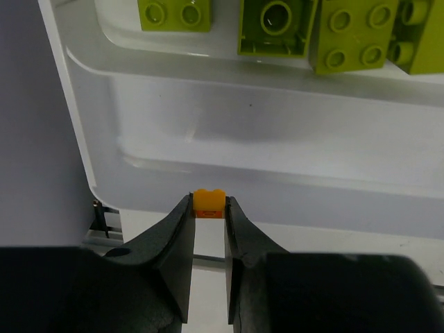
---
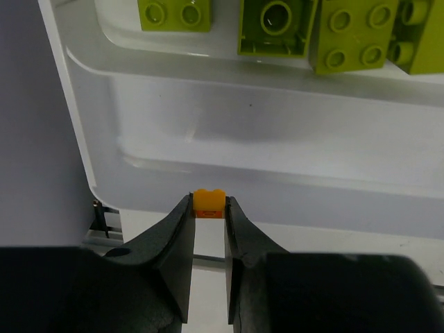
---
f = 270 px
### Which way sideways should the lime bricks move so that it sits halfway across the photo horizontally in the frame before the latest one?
left

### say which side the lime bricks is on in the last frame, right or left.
right

